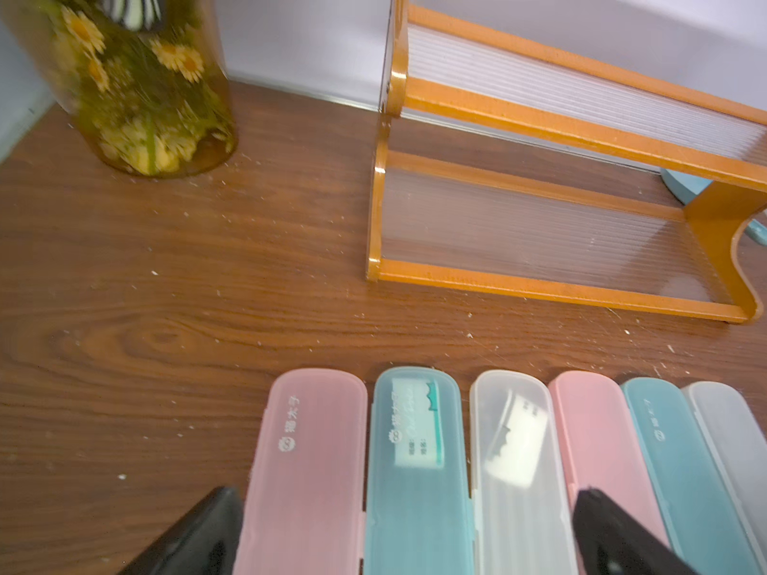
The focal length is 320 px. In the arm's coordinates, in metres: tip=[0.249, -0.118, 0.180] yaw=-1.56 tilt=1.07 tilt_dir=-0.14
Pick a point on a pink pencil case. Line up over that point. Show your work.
Pink pencil case: pixel (303, 528)
Where the gripper would land: (360, 521)
Error right in the image ≈ -0.036 m
Error up in the image ≈ -0.004 m
Image right, in the arm's axes = (cos(yaw), sin(yaw)) = (cos(-1.56), sin(-1.56)) = (0.011, -1.000)
Image up, in the arm's axes = (-sin(yaw), cos(yaw)) = (1.000, 0.011)
Move = error right * image right + error up * image up = -0.036 * (0.011, -1.000) + (-0.004) * (1.000, 0.011) = (-0.004, 0.036) m
Target = tip + move = (0.249, -0.118) + (-0.004, 0.036) = (0.245, -0.082) m
Distance to move = sqrt((-0.004)^2 + 0.036^2) = 0.036 m
Already lined up (within 0.02 m)? 0.036 >= 0.02, so no
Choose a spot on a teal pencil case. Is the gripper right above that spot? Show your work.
Teal pencil case: pixel (418, 504)
Where the gripper would land: (360, 521)
Error right in the image ≈ 0.040 m
Error up in the image ≈ 0.010 m
Image right, in the arm's axes = (cos(yaw), sin(yaw)) = (cos(-1.56), sin(-1.56)) = (0.011, -1.000)
Image up, in the arm's axes = (-sin(yaw), cos(yaw)) = (1.000, 0.011)
Move = error right * image right + error up * image up = 0.040 * (0.011, -1.000) + 0.010 * (1.000, 0.011) = (0.010, -0.040) m
Target = tip + move = (0.249, -0.118) + (0.010, -0.040) = (0.259, -0.158) m
Distance to move = sqrt(0.010^2 + (-0.040)^2) = 0.041 m
Lined up (within 0.02 m)? 0.041 >= 0.02, so no
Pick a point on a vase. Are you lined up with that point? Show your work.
Vase: pixel (127, 58)
Where the gripper would land: (360, 521)
Error right in the image ≈ -0.224 m
Error up in the image ≈ 0.298 m
Image right, in the arm's axes = (cos(yaw), sin(yaw)) = (cos(-1.56), sin(-1.56)) = (0.011, -1.000)
Image up, in the arm's axes = (-sin(yaw), cos(yaw)) = (1.000, 0.011)
Move = error right * image right + error up * image up = -0.224 * (0.011, -1.000) + 0.298 * (1.000, 0.011) = (0.296, 0.227) m
Target = tip + move = (0.249, -0.118) + (0.296, 0.227) = (0.545, 0.109) m
Distance to move = sqrt(0.296^2 + 0.227^2) = 0.373 m
Lined up (within 0.02 m)? 0.373 >= 0.02, so no
